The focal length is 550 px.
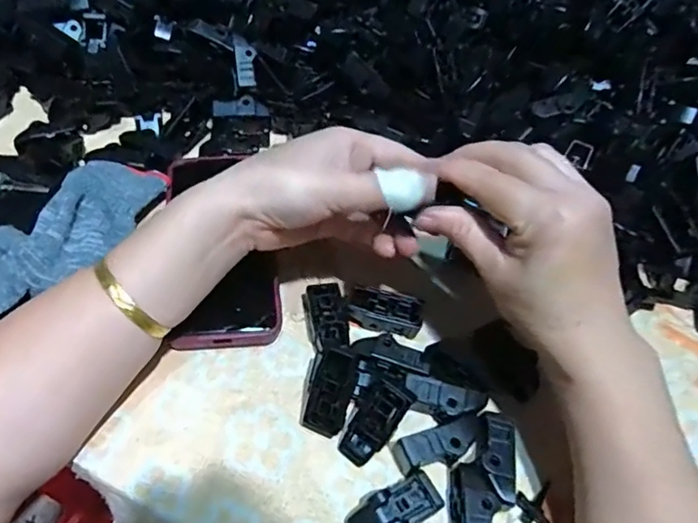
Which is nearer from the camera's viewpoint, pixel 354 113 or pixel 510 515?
pixel 510 515

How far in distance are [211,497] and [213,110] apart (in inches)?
11.51

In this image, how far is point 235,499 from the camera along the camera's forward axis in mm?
297

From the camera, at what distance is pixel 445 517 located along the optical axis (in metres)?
0.310

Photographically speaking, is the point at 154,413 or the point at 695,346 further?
the point at 695,346

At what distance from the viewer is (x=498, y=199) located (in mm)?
280

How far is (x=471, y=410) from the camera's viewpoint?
12.83 inches

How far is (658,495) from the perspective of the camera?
0.890 ft

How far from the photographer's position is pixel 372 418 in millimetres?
313

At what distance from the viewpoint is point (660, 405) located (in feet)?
0.935

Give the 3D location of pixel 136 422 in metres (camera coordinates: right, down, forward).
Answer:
(-0.125, 0.095, 0.310)

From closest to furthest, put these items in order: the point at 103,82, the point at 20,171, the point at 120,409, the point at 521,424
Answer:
the point at 120,409
the point at 521,424
the point at 20,171
the point at 103,82

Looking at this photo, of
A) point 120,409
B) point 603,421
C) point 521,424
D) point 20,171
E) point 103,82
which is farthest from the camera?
point 103,82

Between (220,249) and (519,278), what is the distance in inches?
5.94

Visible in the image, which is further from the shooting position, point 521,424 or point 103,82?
point 103,82

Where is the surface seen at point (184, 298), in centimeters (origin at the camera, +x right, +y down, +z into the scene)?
(-9.1, 2.0, 29.3)

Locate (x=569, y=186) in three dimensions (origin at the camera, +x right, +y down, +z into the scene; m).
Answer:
(0.104, -0.036, 0.286)

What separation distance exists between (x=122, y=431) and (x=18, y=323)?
8.8 cm

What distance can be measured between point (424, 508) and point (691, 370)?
8.32 inches

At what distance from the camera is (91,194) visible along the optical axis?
0.363 meters

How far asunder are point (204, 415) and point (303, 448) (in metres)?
0.062

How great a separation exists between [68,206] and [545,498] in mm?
339

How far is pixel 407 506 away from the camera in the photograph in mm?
294
